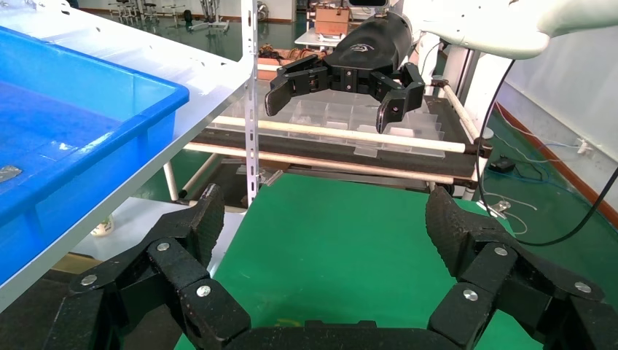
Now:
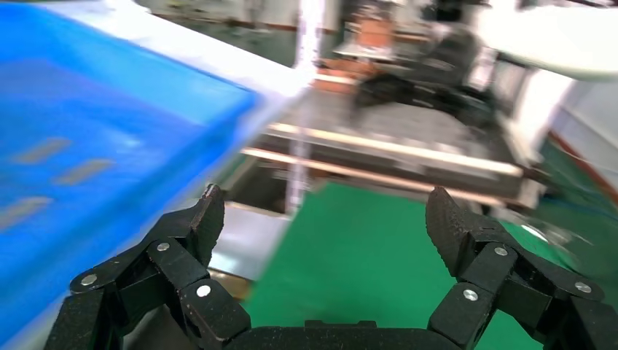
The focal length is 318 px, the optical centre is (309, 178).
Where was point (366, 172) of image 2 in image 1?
[323, 160]
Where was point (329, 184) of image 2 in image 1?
[285, 174]
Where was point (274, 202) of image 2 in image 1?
[241, 198]
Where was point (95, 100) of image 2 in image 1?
[6, 104]
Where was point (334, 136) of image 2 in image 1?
[288, 127]
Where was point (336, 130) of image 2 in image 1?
[291, 121]
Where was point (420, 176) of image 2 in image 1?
[375, 161]
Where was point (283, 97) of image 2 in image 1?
[227, 90]
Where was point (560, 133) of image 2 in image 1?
[507, 109]
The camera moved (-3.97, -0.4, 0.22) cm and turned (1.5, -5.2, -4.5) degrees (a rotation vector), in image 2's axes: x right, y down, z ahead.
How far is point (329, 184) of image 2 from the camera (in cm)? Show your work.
Same point in image 1: (285, 174)
Lens distortion: small
Without the rotation = (285, 174) rotated by (-1.5, 5.2, 4.5) degrees = (314, 182)
Parallax in x = 314 − 329 = -15 px
Pixels from centre = 314 − 309 = 5 px
Depth = (focal length × move right − pixels from centre × move ahead) / parallax = (318 × (-3.97) − 5 × 0.22) / (-15) = (-1262.46 − 1.1) / (-15) = -1263.56 / (-15) = 84.2 cm
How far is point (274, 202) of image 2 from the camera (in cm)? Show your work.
Same point in image 1: (241, 198)
Lens distortion: small
Without the rotation = (241, 198) rotated by (-1.5, 5.2, 4.5) degrees = (269, 202)
Parallax in x = 269 − 274 = -5 px, too small to triangulate
Depth ≈ 151.1 cm
